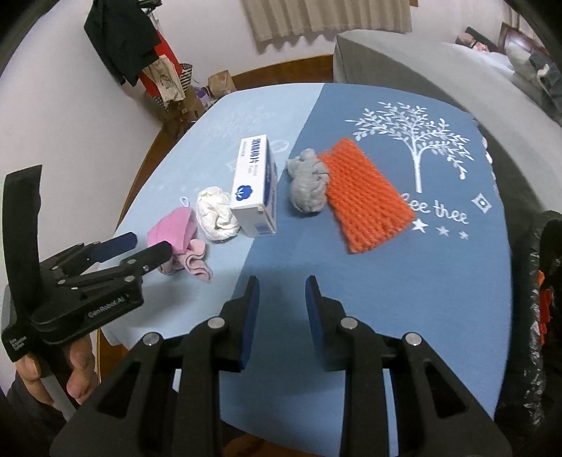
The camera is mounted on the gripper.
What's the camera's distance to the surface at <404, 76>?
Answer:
about 629 millimeters
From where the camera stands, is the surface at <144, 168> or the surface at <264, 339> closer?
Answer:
the surface at <264, 339>
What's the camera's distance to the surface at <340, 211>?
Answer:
about 209 millimeters
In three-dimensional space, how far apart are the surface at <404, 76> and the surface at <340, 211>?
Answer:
about 890 millimeters
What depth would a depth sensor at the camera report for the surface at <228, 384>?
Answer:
about 157 millimeters
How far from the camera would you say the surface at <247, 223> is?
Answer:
about 208 millimeters
